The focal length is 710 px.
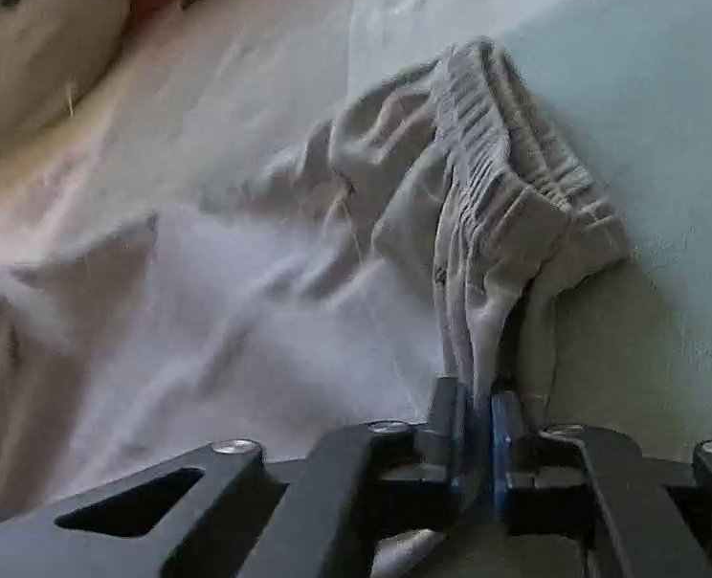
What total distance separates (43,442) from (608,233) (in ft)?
0.772

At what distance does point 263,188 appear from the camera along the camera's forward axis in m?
0.297

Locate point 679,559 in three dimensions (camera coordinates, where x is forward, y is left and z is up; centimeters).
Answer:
(6.3, -3.1, -2.8)

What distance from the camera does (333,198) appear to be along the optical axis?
26.3cm

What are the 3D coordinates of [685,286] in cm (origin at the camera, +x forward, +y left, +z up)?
(15.5, -7.7, 0.0)

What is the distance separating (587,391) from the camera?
0.506 ft

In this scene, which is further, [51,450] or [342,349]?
[51,450]

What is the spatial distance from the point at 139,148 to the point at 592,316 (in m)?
0.368

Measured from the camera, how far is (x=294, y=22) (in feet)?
1.524

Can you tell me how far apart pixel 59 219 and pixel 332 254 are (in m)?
0.294

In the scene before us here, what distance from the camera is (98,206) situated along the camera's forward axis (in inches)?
16.74

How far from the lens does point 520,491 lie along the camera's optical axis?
96 mm

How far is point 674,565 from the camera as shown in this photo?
0.062m

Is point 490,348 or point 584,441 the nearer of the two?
point 584,441

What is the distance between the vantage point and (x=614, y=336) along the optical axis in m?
0.159

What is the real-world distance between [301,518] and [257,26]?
1.587ft

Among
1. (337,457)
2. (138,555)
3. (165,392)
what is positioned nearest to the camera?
(138,555)

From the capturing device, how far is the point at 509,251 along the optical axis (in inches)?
6.27

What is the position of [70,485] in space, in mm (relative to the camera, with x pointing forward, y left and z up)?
(246, 109, -74)

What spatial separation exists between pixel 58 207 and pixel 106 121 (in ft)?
0.387

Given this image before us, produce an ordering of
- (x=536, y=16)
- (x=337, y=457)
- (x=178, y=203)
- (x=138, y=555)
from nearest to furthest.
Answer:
(x=138, y=555) < (x=337, y=457) < (x=536, y=16) < (x=178, y=203)

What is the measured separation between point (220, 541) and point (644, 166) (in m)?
0.162

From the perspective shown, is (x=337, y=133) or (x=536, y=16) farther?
(x=536, y=16)
